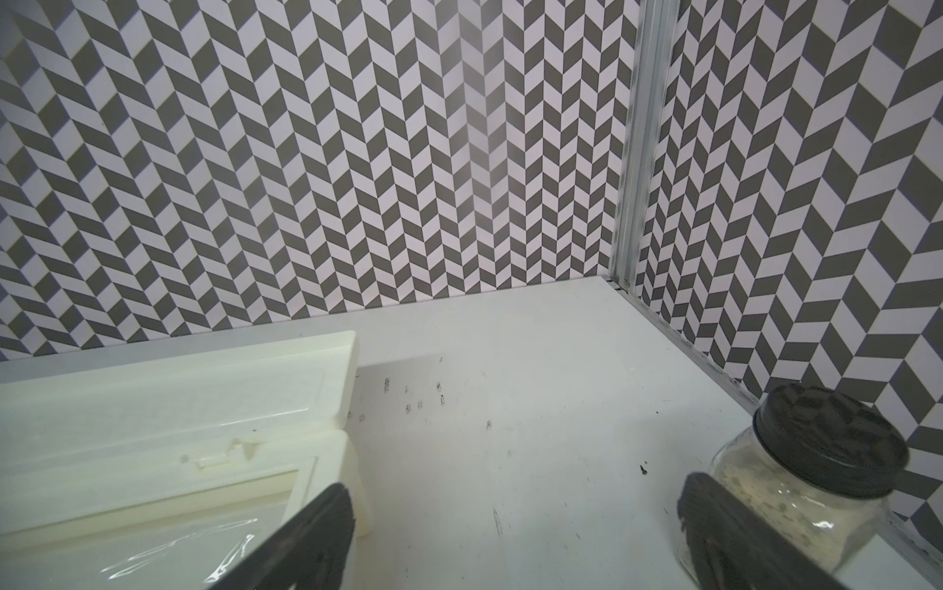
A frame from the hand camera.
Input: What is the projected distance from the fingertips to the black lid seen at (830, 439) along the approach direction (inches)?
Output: About 1.3 inches
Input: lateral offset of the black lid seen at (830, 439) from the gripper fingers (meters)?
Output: 0.134 meters right
